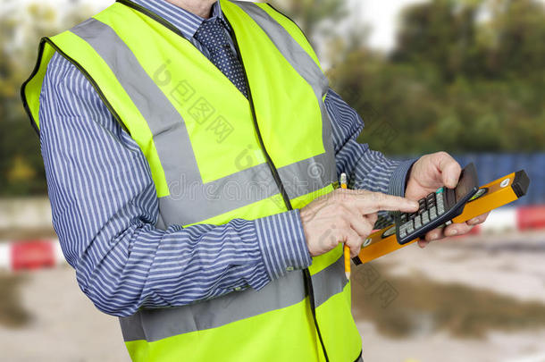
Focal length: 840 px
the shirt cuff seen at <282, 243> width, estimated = 0.07m
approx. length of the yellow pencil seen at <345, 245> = 0.17m
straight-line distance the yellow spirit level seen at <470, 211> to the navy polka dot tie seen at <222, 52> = 0.50m
